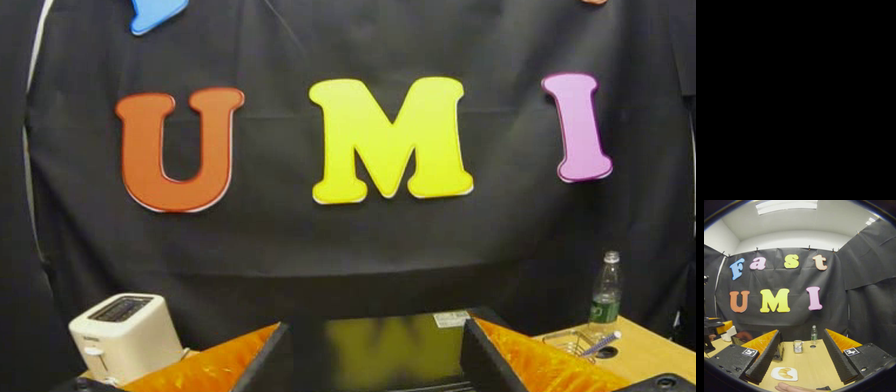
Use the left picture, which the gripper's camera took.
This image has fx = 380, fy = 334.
How far off is the white toaster @ (123,335) from whoever took this picture?
About 0.447 meters from the camera.

Please verify whether the lens is less than 0.3 meters from pixel (382,247).
no

If I'm looking through this camera, how far away is pixel (496,168)?
0.743 meters.

distance camera pixel (352,145)
It's 0.751 meters away.

If you stretched a string from the white toaster @ (123,335) straight to pixel (415,57), how long would it be?
The distance is about 0.808 meters.

How long would a straight line from pixel (425,281) to pixel (352,145) be?
Best guess: 0.352 meters.

Estimate the real-world distance between pixel (496,168) and pixel (204,243).
Straight line: 0.637 meters.

